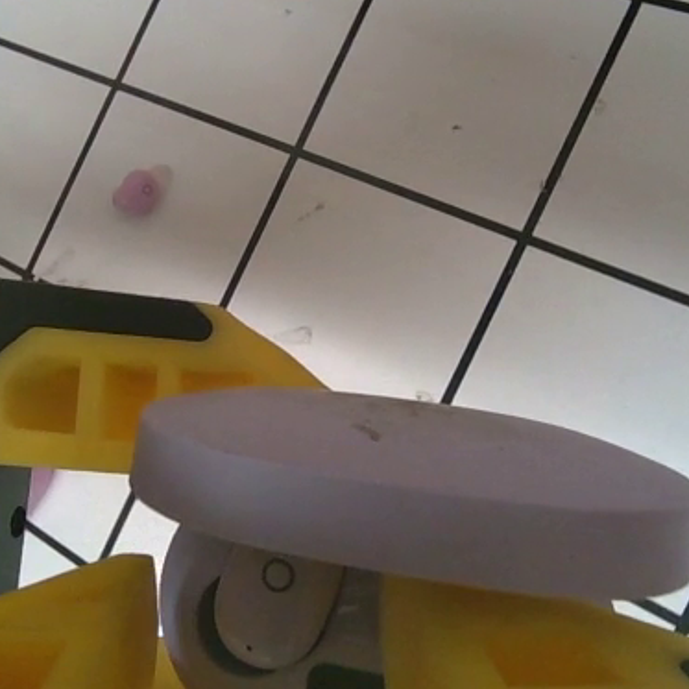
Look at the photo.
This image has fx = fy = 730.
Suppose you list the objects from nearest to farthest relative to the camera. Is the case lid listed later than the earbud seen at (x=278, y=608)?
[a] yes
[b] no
b
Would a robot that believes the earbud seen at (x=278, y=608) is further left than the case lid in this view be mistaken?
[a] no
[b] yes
a
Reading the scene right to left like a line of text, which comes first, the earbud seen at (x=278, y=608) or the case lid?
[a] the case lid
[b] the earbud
a
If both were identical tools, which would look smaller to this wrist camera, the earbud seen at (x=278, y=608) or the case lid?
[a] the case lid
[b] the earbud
b
